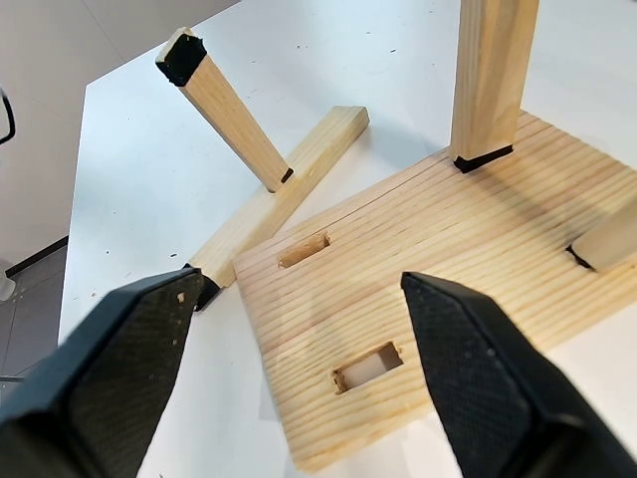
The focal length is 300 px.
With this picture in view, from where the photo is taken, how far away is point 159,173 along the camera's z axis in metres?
0.340

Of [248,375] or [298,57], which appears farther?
[298,57]

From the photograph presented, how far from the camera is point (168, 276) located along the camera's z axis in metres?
0.088

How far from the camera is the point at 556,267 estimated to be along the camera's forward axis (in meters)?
0.151

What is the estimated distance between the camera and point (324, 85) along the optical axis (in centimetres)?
34.0

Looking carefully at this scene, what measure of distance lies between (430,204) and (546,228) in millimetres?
62

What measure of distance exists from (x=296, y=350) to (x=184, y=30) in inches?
7.04

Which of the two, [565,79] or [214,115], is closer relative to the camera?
[214,115]

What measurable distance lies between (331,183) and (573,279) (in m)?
0.173

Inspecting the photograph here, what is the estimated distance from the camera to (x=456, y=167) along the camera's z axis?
0.661 feet

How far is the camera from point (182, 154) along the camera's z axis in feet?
1.139

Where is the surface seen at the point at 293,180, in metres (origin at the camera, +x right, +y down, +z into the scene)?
(-0.018, -0.062, 0.248)

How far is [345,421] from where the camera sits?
142 millimetres

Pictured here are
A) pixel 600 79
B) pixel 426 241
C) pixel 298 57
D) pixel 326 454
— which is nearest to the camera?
pixel 326 454

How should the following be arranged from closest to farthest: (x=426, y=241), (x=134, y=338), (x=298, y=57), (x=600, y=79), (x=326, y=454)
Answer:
(x=134, y=338)
(x=326, y=454)
(x=426, y=241)
(x=600, y=79)
(x=298, y=57)

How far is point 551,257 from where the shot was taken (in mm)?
154

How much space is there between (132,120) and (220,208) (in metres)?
0.282

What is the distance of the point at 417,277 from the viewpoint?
0.313 ft

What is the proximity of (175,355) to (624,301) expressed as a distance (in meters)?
0.194

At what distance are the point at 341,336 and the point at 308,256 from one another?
2.63 inches

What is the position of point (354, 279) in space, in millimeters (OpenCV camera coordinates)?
(24, 13, 180)

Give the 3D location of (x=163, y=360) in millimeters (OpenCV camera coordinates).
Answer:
(-39, 27, 78)

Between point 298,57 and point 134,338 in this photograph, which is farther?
point 298,57
